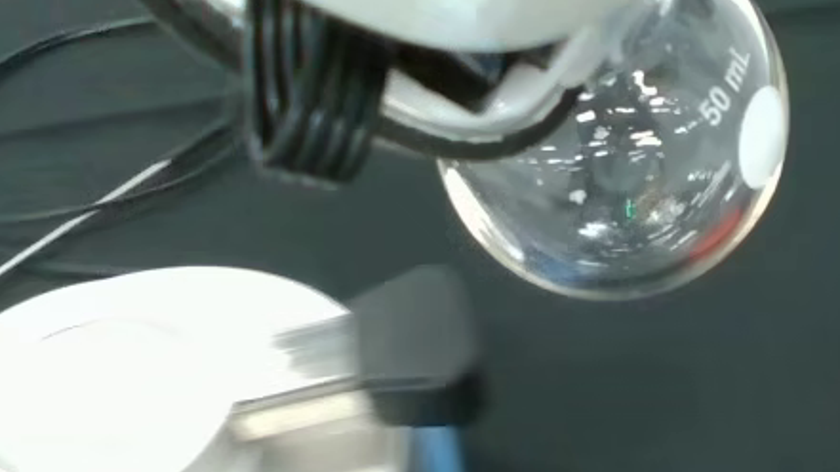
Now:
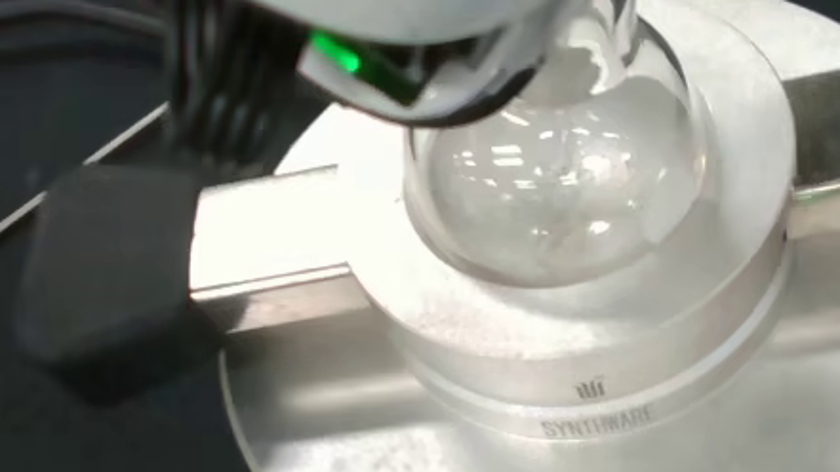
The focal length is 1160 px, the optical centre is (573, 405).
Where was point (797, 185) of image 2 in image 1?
[250, 401]
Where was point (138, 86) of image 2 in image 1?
out of view
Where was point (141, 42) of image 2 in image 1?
out of view
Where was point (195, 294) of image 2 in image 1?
out of view
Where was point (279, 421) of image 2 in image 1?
out of view
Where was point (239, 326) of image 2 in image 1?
out of view
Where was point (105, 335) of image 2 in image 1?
out of view
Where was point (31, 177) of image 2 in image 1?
out of view
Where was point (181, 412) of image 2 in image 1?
out of view
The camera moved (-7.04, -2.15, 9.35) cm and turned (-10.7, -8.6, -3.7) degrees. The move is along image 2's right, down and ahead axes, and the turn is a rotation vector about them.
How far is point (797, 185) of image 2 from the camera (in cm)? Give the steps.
Same point in image 1: (250, 401)
Lens distortion: small
Corrected for the turn = (250, 401) rotated by (10.7, 8.6, 3.7) degrees = (435, 170)
Parallax in x = 435 − 797 = -362 px
Pixels from centre = 435 − 573 = -138 px
Depth = (focal length × move right − pixels from centre × move ahead) / parallax = (1160 × (-7.04) − (-138) × 9.35) / (-362) = (-8166.4 − (-1290.3)) / (-362) = -6876.1 / (-362) = 19.0 cm
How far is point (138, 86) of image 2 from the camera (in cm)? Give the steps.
Same point in image 1: out of view, so can't triangulate
Depth by eye ≈ 39.0 cm
